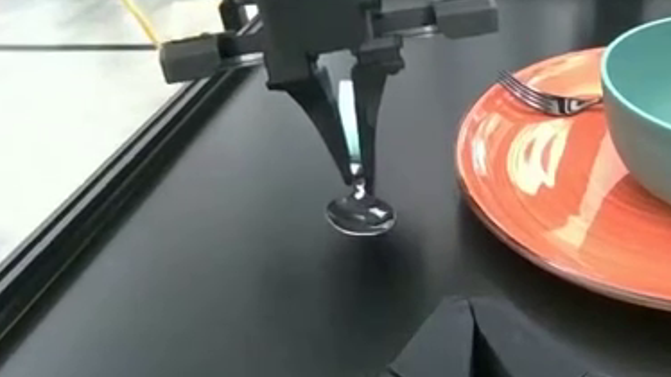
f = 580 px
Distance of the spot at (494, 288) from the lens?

11.6 inches

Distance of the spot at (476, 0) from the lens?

12.0 inches

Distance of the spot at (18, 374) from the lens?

12.5 inches

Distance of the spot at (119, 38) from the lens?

117.2 inches

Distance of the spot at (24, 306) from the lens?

14.0 inches

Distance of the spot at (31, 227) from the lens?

72.9 inches

